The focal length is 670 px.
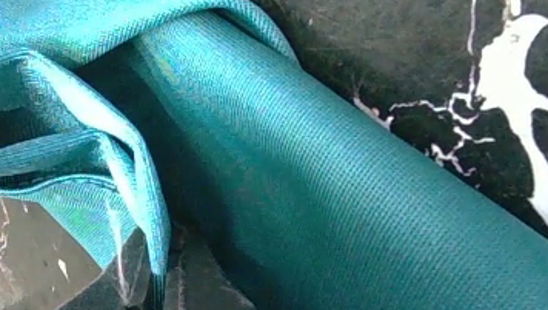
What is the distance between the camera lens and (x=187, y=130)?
0.394ft

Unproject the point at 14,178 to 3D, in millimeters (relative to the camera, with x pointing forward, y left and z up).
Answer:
(134, 54, -5)

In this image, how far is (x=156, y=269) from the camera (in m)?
0.11

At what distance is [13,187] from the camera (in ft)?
0.44

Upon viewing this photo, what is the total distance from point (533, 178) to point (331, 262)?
0.03m

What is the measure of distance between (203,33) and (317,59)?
0.067 ft

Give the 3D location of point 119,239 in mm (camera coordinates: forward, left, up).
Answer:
(145, 35, -19)

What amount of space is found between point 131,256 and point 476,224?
0.06 metres

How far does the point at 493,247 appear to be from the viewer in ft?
0.30

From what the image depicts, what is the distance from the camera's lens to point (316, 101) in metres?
0.11

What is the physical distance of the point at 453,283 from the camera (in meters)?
0.09

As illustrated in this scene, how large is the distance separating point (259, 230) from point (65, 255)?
0.389 ft

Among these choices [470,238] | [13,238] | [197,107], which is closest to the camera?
[470,238]

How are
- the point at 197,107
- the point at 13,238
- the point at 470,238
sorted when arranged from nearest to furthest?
the point at 470,238, the point at 197,107, the point at 13,238

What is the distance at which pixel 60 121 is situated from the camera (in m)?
0.13

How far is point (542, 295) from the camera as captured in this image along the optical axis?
0.289 ft

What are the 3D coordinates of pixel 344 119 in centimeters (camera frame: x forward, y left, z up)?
(10.5, -1.0, 0.5)

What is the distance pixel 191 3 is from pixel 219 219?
0.128 ft

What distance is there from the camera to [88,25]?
11.9 centimetres

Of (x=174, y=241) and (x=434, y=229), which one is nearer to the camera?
(x=434, y=229)

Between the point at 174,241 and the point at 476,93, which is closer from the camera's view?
the point at 476,93

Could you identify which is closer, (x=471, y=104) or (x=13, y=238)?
(x=471, y=104)
